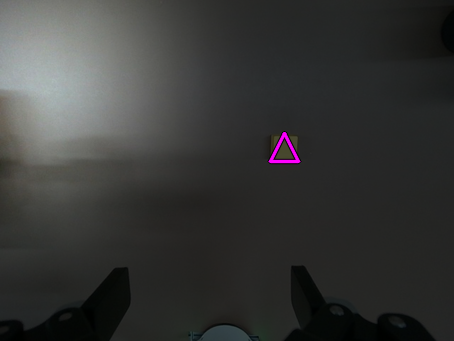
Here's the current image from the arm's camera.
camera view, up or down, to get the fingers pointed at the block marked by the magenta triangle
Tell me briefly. Up from the camera's view.
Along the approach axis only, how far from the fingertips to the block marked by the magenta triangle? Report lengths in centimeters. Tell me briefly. Still 42 centimetres.
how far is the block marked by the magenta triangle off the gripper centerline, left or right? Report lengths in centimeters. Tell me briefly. That's 13 centimetres right.
